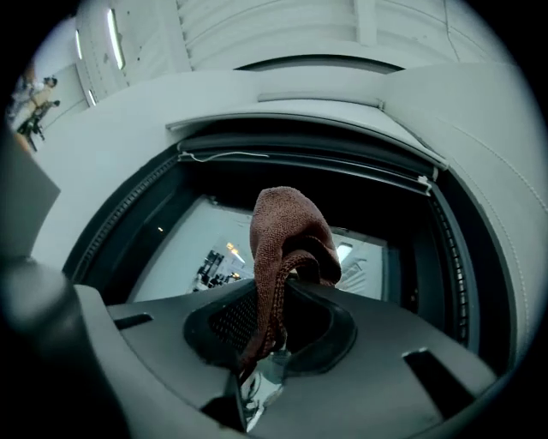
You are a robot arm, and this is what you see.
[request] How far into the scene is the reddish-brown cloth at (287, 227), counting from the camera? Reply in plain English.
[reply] The distance from the camera to the reddish-brown cloth at (287, 227) is 8.9 cm.
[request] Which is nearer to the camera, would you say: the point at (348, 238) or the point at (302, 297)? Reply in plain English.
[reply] Comparing the point at (348, 238) with the point at (302, 297), the nearer to the camera is the point at (302, 297).
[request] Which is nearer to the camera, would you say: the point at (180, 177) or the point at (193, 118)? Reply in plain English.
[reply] The point at (180, 177) and the point at (193, 118) differ in depth, and the closer of them is the point at (193, 118).
